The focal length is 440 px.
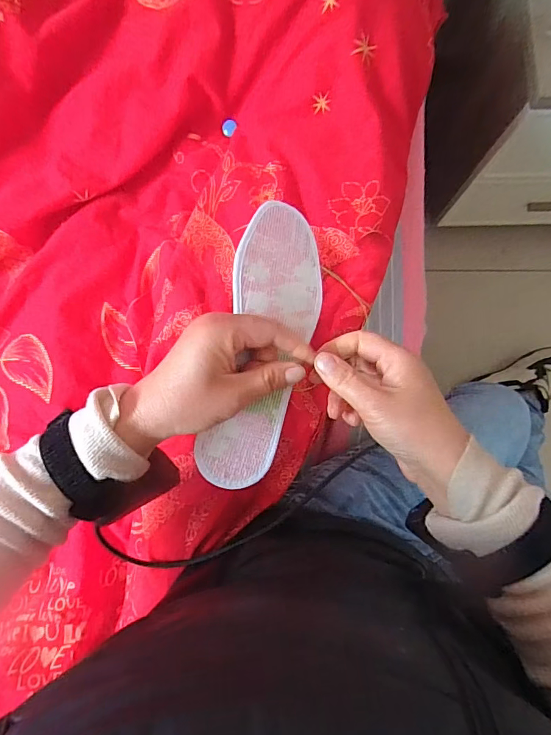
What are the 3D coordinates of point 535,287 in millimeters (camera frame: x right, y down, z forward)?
(633, -195, 1067)

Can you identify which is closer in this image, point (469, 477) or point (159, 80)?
point (469, 477)

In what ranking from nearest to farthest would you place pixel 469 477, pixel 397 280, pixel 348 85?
1. pixel 469 477
2. pixel 348 85
3. pixel 397 280

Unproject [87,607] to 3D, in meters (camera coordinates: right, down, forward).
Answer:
(-0.196, 0.251, 0.457)

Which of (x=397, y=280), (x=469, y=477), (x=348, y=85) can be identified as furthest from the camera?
(x=397, y=280)

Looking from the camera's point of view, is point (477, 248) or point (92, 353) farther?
point (477, 248)

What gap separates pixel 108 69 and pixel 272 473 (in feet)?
1.516

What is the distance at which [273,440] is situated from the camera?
13.81 inches

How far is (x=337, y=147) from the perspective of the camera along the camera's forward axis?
18.16 inches

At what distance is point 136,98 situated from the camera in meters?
0.479

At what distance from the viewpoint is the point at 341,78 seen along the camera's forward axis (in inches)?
17.86

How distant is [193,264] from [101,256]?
121 mm

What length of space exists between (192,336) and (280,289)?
10.1 centimetres

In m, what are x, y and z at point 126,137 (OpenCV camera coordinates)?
(-0.167, -0.257, 0.490)

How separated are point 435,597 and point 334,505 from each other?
0.165 m

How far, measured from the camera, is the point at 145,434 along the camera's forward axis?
0.958 ft

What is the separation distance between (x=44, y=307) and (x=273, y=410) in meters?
0.297

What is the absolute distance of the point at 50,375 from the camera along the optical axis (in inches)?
18.20

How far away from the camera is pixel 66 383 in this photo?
0.464m

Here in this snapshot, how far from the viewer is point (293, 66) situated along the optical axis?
0.461 meters

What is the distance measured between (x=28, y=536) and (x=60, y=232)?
1.147 feet

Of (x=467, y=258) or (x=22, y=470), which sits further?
(x=467, y=258)

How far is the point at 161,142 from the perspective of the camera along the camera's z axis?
497mm
